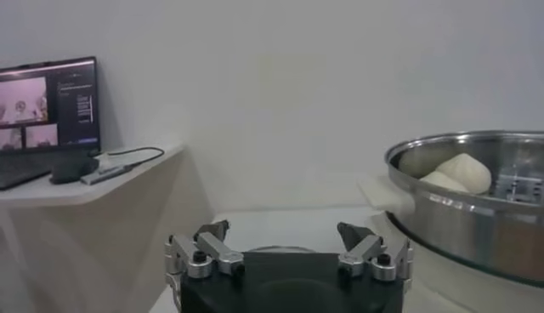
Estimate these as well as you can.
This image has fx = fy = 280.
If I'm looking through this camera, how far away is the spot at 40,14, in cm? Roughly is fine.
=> approximately 73 cm
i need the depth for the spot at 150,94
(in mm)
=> approximately 730 mm
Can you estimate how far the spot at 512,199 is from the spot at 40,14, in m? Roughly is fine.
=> approximately 1.10 m
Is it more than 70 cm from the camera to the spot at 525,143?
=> no
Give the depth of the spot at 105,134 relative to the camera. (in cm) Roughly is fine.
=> approximately 77 cm
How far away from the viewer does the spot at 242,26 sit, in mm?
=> approximately 662 mm
